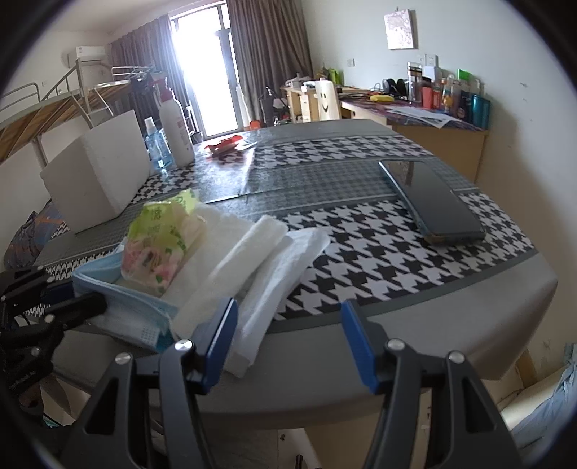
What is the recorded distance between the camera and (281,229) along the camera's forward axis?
16.6 centimetres

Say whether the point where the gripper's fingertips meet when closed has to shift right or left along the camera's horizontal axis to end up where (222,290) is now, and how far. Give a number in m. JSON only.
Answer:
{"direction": "left", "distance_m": 0.044}

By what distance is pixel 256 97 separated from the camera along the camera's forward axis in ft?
9.879

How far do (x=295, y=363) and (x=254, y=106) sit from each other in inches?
152.23

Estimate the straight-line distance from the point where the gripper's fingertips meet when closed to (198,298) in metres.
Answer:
0.059

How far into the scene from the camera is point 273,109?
2.824m

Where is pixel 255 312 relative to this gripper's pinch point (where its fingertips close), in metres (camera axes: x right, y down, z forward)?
(-0.022, 0.004, 0.001)

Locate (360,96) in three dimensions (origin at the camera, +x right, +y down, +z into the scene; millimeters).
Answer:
(373, -779, 923)

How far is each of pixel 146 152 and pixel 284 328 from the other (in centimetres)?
45.1

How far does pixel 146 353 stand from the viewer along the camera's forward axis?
0.420ft

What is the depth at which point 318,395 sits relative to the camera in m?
0.104

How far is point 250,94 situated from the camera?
3.001 metres

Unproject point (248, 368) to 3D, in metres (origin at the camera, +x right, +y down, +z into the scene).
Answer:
(-0.025, 0.076, 0.120)

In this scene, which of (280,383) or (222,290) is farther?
(222,290)

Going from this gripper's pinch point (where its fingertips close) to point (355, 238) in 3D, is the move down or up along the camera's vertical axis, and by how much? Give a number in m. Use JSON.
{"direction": "up", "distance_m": 0.043}

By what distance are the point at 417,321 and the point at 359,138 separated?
1.264ft

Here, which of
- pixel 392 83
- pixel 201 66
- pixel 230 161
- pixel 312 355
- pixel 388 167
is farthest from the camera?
pixel 201 66

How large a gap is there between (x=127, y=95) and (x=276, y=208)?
4.487 meters

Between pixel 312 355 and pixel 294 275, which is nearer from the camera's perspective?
pixel 312 355

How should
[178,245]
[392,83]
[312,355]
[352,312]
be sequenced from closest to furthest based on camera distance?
1. [352,312]
2. [312,355]
3. [178,245]
4. [392,83]

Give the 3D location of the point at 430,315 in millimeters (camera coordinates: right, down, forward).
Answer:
(98, 49, 126)

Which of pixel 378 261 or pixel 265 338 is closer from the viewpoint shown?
pixel 265 338

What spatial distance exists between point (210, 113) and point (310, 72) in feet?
6.145

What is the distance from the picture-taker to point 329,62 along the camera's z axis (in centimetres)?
206.9

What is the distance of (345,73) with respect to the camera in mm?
1794

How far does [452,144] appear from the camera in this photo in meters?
0.604

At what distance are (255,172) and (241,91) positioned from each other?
3.682 meters
